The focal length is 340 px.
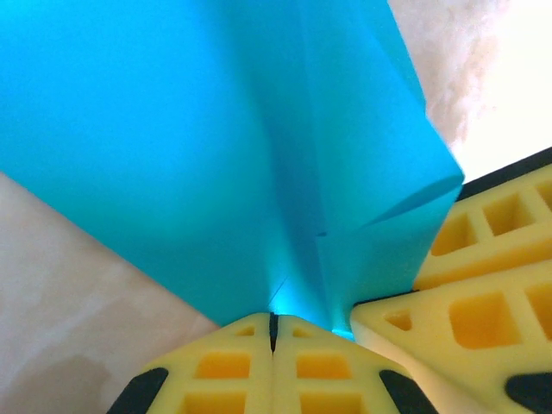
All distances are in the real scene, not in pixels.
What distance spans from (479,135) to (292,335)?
13.0cm

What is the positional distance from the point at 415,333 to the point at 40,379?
7.3cm

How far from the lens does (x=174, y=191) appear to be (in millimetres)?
74

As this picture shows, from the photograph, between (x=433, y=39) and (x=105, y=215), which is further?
(x=433, y=39)

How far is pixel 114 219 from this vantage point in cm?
6.8

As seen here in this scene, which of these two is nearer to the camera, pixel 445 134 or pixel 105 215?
pixel 105 215

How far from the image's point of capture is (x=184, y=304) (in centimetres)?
7.9

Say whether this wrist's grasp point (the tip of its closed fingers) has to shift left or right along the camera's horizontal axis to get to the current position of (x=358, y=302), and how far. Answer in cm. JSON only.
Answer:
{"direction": "right", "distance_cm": 2.1}

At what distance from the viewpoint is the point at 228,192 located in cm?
8.0

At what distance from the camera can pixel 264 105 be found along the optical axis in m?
0.080

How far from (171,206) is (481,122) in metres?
0.143

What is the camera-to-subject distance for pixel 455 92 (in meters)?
0.133

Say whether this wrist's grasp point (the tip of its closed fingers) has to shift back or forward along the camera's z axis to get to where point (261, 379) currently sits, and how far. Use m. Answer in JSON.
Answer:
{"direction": "back", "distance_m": 0.033}

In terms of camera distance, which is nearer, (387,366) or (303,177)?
(387,366)

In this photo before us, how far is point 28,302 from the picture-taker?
2.41 inches

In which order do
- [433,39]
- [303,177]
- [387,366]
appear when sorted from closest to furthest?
[387,366] → [303,177] → [433,39]

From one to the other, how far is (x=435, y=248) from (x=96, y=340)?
3.16 inches

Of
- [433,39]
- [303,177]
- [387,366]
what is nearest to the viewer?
[387,366]

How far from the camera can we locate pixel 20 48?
5.6cm

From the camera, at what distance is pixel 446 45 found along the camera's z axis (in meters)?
0.125

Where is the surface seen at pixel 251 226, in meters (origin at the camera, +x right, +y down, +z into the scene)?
(-0.005, 0.004, 0.085)

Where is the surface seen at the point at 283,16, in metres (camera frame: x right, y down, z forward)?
(0.003, -0.044, 0.076)

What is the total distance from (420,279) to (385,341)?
0.055 feet

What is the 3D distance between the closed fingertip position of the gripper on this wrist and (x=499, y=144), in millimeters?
147

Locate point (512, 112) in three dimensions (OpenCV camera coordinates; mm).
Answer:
(120, -48, 167)

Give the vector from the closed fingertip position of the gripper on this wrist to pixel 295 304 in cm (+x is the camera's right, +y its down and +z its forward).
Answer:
(0.6, -0.8, 0.1)
